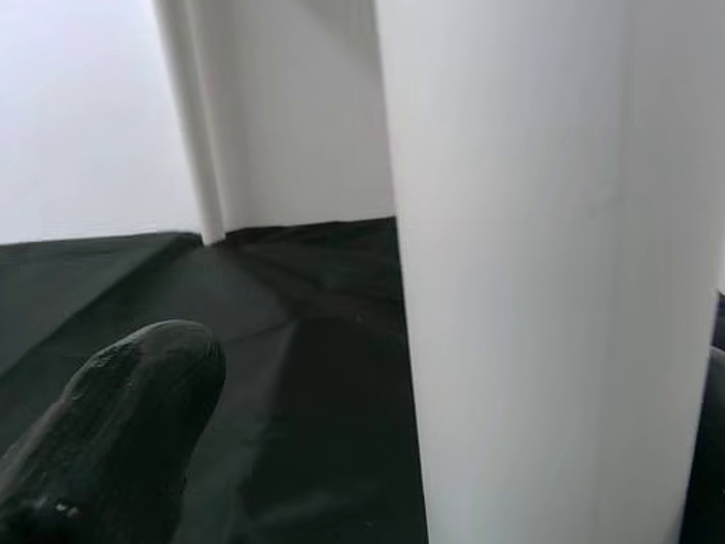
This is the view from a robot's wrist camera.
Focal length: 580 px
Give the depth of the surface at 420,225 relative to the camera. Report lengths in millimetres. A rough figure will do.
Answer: 61
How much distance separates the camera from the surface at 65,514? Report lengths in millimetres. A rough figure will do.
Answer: 54
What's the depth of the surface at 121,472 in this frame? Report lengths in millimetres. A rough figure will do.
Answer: 61
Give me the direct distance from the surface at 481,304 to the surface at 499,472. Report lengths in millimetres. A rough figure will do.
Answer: 19
